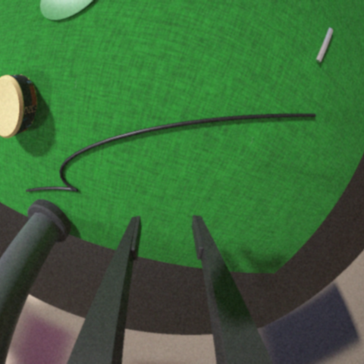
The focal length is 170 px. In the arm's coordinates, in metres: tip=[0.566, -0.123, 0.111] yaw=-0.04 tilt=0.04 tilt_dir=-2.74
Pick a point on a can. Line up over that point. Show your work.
Can: pixel (12, 105)
Going straight down, the gripper lands at: (168, 155)
Error right in the image: about -0.187 m
Error up in the image: about 0.090 m
Image right, in the arm's axes = (cos(yaw), sin(yaw)) = (cos(-0.04), sin(-0.04)) = (0.999, -0.040)
Image up, in the arm's axes = (-sin(yaw), cos(yaw)) = (0.040, 0.999)
Move = error right * image right + error up * image up = -0.187 * (0.999, -0.040) + 0.090 * (0.040, 0.999) = (-0.183, 0.097) m
Goal = tip + move = (0.566, -0.123) + (-0.183, 0.097) = (0.383, -0.026) m
Distance to move = sqrt((-0.183)^2 + 0.097^2) = 0.207 m
Lined up before the move (within 0.02 m)? 0.207 >= 0.02, so no
